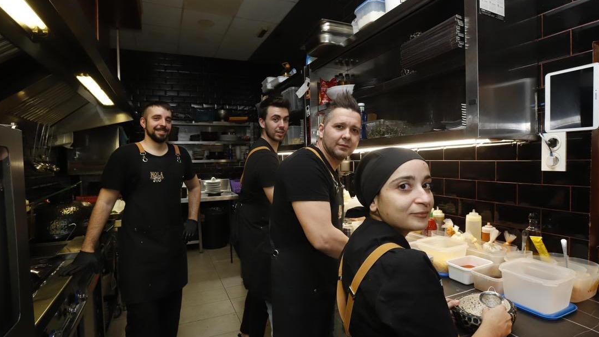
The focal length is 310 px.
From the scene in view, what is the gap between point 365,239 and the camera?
1.01m

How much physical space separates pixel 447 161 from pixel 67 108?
3.37 m

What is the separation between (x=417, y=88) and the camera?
242 centimetres

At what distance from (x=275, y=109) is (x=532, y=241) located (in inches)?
76.4

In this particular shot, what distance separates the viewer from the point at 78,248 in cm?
199

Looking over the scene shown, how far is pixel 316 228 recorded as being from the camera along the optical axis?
4.68 ft

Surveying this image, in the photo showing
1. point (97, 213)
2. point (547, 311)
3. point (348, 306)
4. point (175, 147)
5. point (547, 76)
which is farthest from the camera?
point (175, 147)

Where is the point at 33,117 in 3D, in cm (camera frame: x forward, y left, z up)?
(251, 213, 41)

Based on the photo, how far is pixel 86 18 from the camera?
140 cm

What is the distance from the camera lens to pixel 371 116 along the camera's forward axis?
2.84 meters

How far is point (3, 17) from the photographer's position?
124 centimetres

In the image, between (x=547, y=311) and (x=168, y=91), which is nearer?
(x=547, y=311)

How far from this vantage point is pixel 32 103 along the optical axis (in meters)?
2.28

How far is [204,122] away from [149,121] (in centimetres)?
368

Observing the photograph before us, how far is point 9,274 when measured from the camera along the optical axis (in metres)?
0.71

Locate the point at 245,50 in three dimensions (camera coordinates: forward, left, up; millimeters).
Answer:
(5679, 999, 2178)

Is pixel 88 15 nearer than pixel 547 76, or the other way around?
pixel 547 76

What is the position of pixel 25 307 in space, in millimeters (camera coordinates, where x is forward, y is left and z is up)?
(759, 656, -332)

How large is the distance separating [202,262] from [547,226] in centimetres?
435

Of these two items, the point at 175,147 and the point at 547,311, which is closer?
the point at 547,311

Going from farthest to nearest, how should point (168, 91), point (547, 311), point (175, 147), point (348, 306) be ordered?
point (168, 91) > point (175, 147) > point (547, 311) > point (348, 306)

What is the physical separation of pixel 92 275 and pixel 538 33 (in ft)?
9.94

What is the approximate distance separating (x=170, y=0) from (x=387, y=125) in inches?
128
